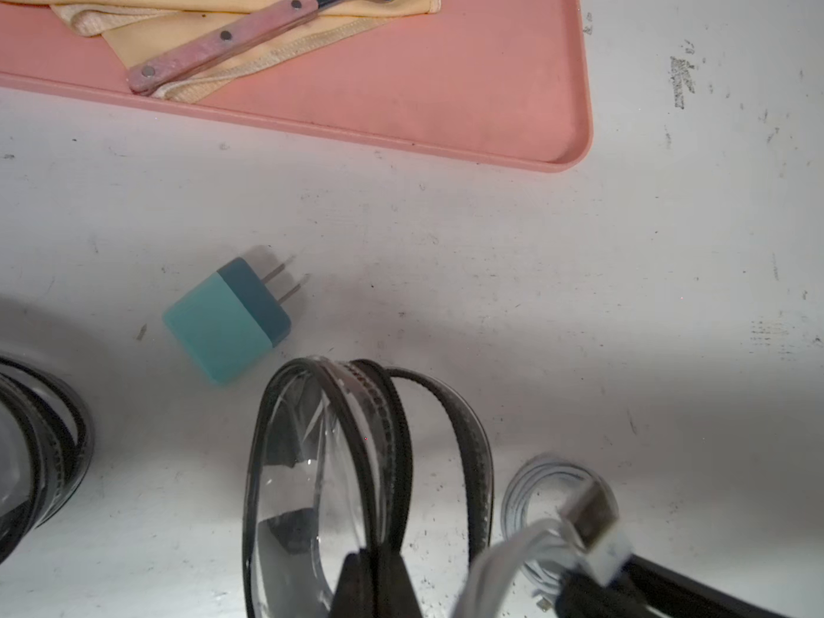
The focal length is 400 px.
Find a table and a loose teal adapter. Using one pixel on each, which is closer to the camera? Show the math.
Table: pixel (662, 306), depth ~ 28.0 cm
Loose teal adapter: pixel (225, 321), depth ~ 18.3 cm
Compare the depths: 18.3 < 28.0
Closer: loose teal adapter
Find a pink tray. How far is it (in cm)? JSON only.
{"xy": [510, 93], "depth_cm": 27.4}
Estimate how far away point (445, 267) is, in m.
0.244
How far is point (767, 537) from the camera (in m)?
0.269
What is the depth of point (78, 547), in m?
0.178
